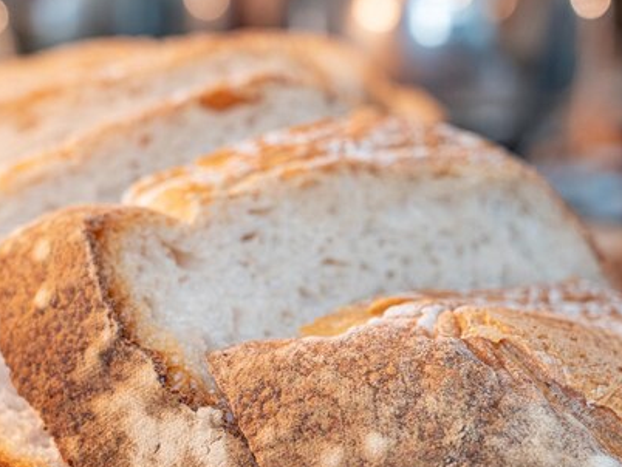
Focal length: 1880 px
**Question:** How far away does the bread slice at (246, 283) sit from the point where this was shot?
**Answer:** 16.3 inches

